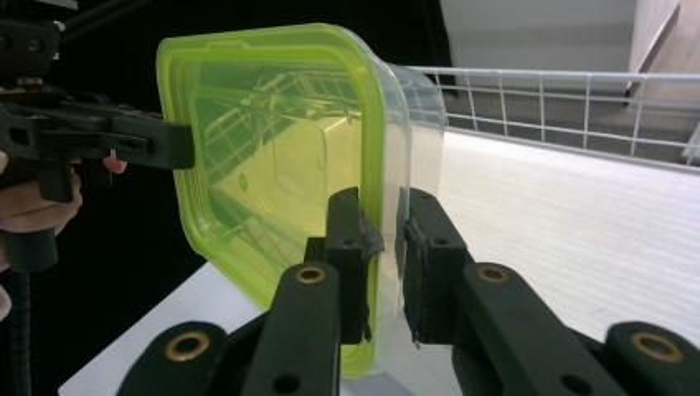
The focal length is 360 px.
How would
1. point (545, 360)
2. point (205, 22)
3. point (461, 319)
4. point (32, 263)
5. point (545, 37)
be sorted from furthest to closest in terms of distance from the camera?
point (545, 37), point (205, 22), point (32, 263), point (461, 319), point (545, 360)

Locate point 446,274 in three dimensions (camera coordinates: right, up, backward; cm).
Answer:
(2.0, -1.6, -7.4)

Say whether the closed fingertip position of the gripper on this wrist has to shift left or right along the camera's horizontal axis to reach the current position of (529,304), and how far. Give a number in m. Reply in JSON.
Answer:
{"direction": "right", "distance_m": 0.021}

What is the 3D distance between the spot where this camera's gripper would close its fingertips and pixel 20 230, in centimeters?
22.5

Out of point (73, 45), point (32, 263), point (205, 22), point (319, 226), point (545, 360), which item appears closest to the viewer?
point (545, 360)

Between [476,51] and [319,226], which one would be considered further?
[476,51]

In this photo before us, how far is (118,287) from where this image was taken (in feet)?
3.93

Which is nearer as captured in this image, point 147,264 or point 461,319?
point 461,319

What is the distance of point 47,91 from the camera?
20.2cm

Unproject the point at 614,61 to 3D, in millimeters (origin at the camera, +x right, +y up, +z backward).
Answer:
(1112, 573, -1483)

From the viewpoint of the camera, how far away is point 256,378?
47 mm

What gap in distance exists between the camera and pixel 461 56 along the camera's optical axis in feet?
6.44

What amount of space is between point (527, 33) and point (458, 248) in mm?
1937

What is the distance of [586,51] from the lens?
153.3 centimetres

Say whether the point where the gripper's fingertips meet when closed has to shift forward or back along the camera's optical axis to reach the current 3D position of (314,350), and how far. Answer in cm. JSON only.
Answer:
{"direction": "back", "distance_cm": 6.0}

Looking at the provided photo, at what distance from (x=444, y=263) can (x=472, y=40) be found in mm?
2074

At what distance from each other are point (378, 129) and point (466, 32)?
6.733 feet

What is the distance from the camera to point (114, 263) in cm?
116.3

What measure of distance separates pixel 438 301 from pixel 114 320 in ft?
4.84

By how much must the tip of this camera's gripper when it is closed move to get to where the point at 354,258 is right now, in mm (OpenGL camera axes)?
(-8, -4, 36)

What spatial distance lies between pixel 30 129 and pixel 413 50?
1.39 m

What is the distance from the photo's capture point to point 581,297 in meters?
0.35

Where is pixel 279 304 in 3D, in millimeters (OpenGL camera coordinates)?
(-12, -18, -62)

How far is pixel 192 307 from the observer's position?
0.54 meters

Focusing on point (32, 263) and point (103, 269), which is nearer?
point (32, 263)

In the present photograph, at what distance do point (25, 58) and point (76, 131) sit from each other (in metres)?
0.06

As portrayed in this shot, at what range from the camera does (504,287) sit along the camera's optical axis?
63 millimetres
